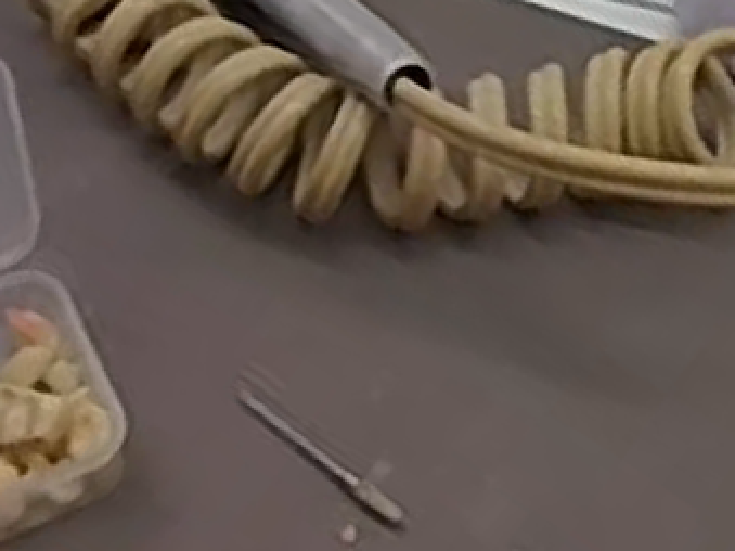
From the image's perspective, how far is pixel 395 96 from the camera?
38.3 centimetres

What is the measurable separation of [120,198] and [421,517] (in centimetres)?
11.2

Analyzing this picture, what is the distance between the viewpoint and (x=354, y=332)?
15.59 inches

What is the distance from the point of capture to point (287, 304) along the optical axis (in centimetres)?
40.2

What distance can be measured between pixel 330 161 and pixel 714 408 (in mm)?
101

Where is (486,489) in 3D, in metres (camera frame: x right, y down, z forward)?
(0.025, 0.046, 0.369)

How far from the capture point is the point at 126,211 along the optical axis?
0.414 metres

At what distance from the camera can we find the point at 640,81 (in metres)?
0.401

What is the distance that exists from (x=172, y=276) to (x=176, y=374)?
30 mm

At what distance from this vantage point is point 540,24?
1.566ft

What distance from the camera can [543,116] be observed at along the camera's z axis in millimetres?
398

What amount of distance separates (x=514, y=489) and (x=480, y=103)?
90 mm

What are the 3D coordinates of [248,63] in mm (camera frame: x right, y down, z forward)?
(-28, -50, 406)

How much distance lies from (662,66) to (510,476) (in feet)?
0.338

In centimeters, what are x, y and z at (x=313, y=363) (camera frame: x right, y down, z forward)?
(-1.2, 2.0, 38.9)

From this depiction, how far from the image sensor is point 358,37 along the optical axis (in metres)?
0.395

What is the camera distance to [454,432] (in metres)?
0.378
